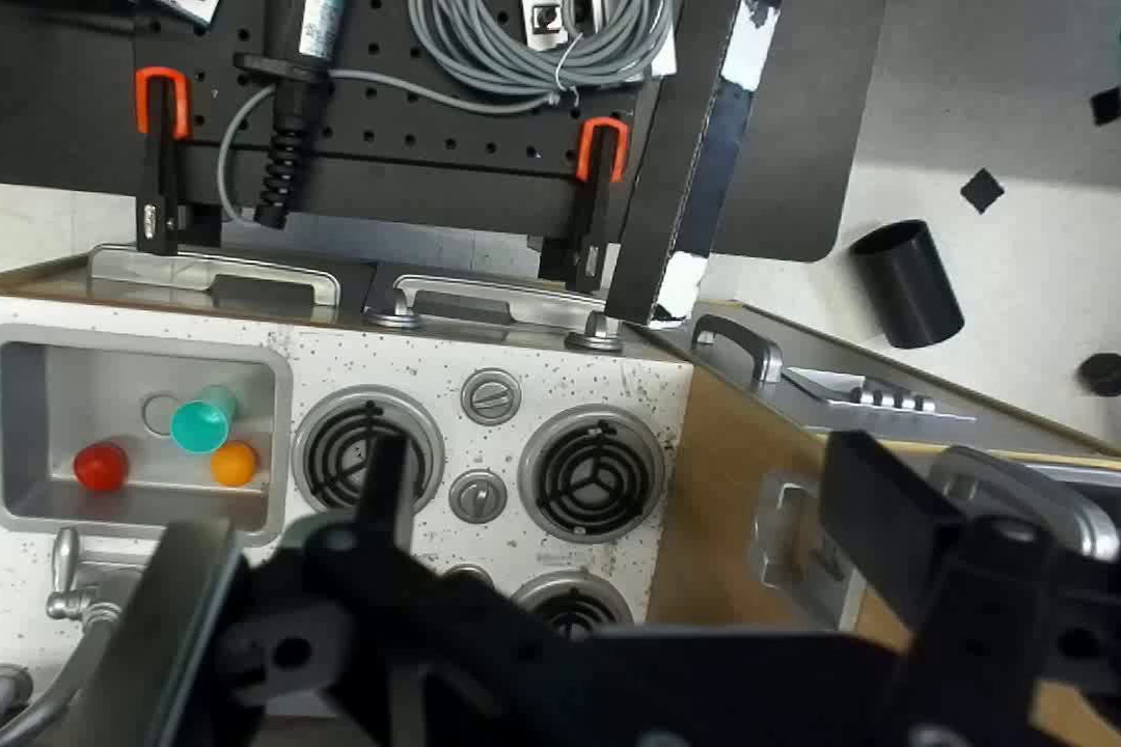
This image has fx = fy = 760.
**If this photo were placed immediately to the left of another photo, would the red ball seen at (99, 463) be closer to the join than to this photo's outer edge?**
No.

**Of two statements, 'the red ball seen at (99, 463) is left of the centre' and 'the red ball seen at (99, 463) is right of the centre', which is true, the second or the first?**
The first.

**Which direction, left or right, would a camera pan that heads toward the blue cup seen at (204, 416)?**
Left.

